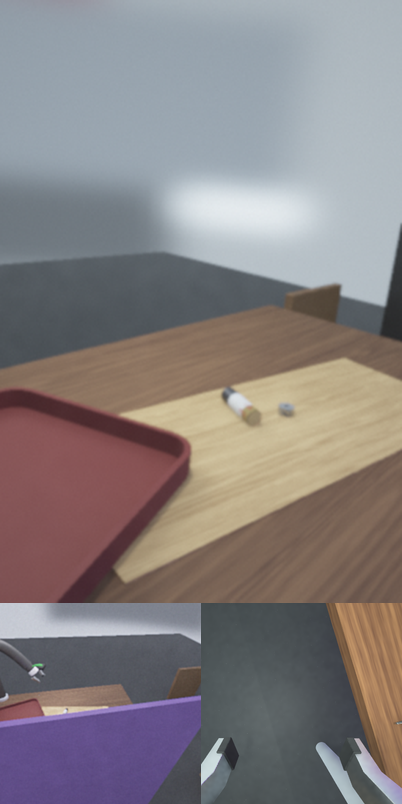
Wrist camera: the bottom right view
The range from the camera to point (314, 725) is 39 inches.
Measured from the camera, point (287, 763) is 38 inches away.
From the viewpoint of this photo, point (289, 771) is 38 inches away.
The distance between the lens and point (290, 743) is 39 inches.
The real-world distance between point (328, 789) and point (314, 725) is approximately 21 inches.
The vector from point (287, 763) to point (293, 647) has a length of 37 inches.
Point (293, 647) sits 41 inches from the camera.
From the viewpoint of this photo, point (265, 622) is 41 inches away.
